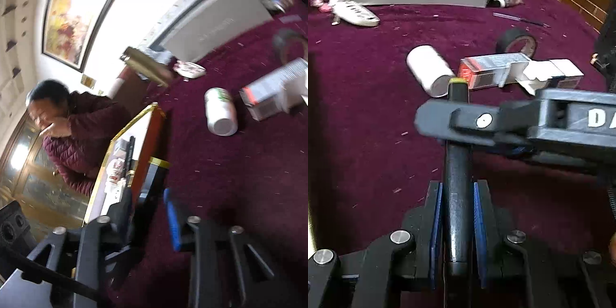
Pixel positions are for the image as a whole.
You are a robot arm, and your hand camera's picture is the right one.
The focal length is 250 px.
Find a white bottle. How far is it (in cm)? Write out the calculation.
Location: (428, 69)
Endpoints: (417, 80), (444, 60)
Size in pixels = sqrt((444 - 417)^2 + (80 - 60)^2) = 34 px
Actual size: about 3.6 cm
Depth = focal length * actual size / size in pixels = 250 * 3.6 / 34 = 26.5 cm
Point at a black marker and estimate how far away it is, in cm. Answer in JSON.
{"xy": [456, 176], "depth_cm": 11.9}
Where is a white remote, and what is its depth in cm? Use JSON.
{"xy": [356, 14], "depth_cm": 33.5}
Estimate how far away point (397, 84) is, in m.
0.267
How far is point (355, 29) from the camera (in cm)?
34.0
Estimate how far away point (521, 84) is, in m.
0.292
